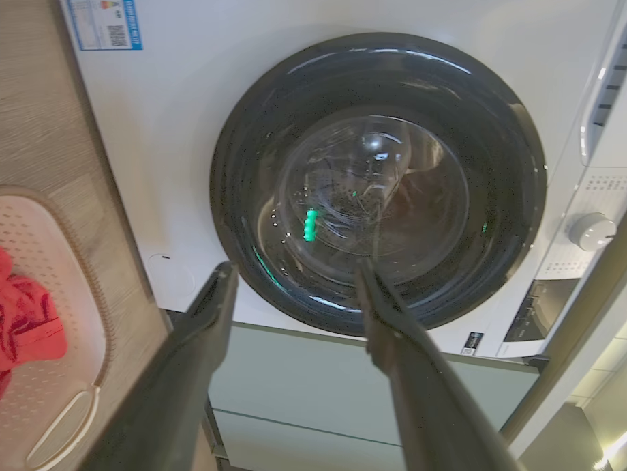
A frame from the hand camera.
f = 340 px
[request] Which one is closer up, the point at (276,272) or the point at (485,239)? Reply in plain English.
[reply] The point at (485,239) is nearer the lens.
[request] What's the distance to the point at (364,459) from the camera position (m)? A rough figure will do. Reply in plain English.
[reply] 1.05 meters from the camera.
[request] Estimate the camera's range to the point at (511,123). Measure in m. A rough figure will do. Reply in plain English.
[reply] Around 0.39 meters.
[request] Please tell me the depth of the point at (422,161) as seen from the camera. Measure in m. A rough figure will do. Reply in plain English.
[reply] About 0.49 meters.
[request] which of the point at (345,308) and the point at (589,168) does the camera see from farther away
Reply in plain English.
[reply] That's the point at (345,308).
